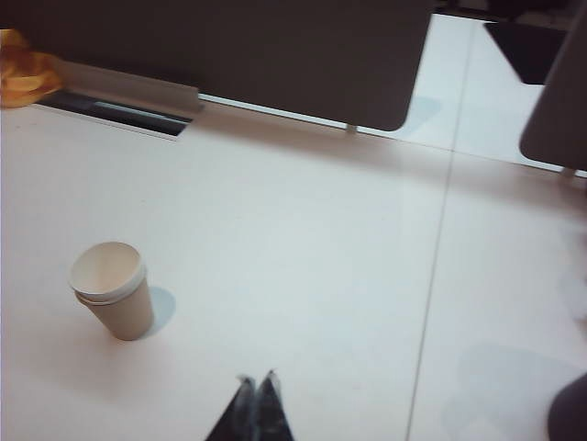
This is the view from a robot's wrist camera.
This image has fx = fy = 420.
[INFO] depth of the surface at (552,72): 65.3 centimetres
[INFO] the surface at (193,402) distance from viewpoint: 46.4 centimetres
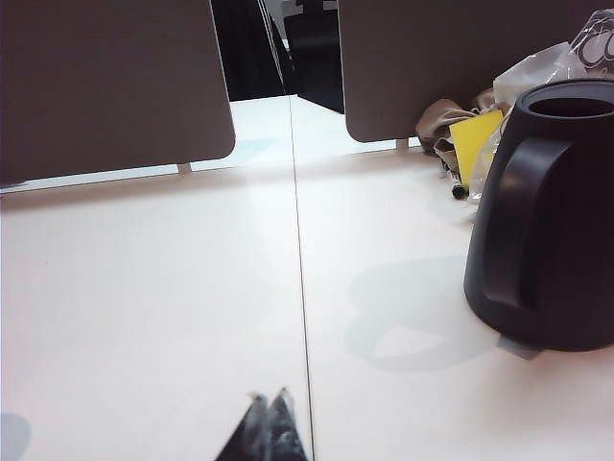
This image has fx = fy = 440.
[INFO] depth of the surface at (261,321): 38.6 centimetres
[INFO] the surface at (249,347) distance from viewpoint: 35.6 centimetres
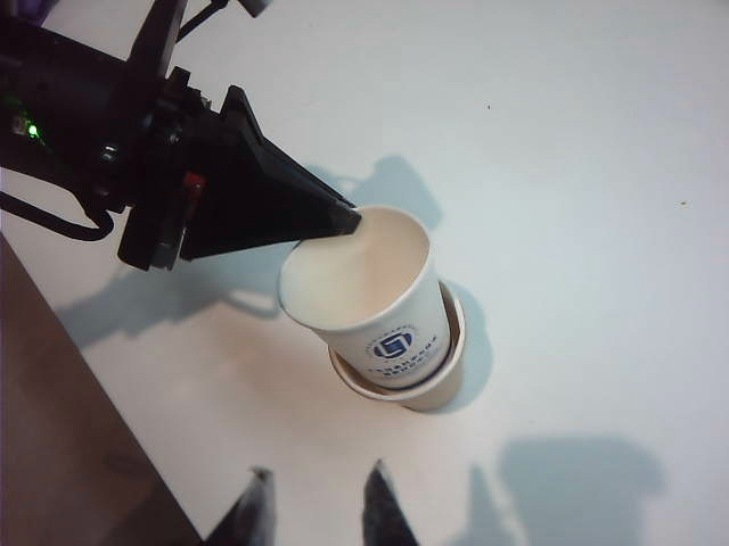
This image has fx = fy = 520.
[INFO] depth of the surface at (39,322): 134.3 centimetres
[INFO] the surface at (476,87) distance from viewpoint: 44.9 centimetres
